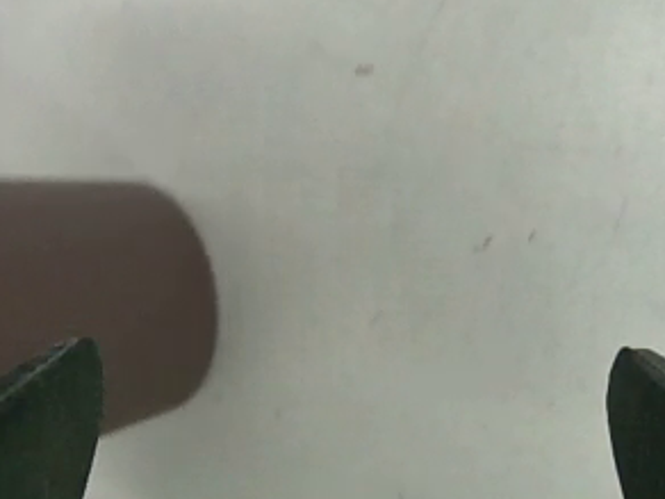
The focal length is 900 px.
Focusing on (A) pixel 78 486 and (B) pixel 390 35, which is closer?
(A) pixel 78 486

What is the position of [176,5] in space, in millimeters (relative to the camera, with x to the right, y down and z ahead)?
(-96, -151, 559)

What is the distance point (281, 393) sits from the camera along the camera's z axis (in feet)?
1.754

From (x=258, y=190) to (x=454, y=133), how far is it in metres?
0.140

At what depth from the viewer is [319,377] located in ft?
1.685

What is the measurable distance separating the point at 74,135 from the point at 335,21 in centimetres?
25.2

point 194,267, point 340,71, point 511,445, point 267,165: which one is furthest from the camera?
point 194,267

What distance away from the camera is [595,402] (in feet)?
1.321

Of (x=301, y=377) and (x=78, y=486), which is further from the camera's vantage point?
(x=301, y=377)

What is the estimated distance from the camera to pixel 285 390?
1.748 ft

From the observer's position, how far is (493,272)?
43.1cm

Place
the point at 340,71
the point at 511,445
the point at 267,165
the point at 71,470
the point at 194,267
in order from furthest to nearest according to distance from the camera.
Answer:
the point at 194,267 > the point at 267,165 > the point at 340,71 > the point at 511,445 > the point at 71,470

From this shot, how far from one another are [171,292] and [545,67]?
0.263 m

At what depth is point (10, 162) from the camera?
70.2 cm

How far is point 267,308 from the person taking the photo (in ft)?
1.757

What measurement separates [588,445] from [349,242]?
0.165m

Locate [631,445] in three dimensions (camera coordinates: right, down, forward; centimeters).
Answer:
(4.5, 3.0, 13.3)

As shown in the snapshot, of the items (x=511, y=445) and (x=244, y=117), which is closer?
(x=511, y=445)

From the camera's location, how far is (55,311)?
1.573 ft

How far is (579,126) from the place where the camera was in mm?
394

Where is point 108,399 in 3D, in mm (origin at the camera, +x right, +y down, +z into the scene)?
(-129, 87, 521)

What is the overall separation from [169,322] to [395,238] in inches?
6.20

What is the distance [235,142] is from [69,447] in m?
0.414
